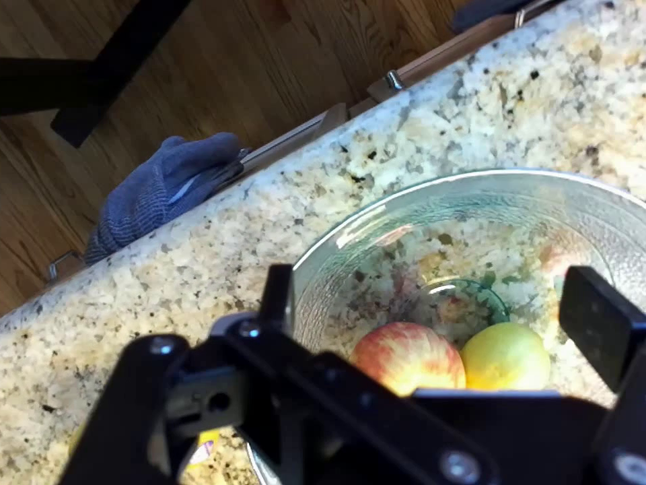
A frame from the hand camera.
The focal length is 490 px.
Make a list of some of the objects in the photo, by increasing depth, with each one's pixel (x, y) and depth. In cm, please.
- red yellow apple: [404, 358], 31.8 cm
- yellow lemon: [503, 356], 34.1 cm
- blue towel: [182, 174], 55.9 cm

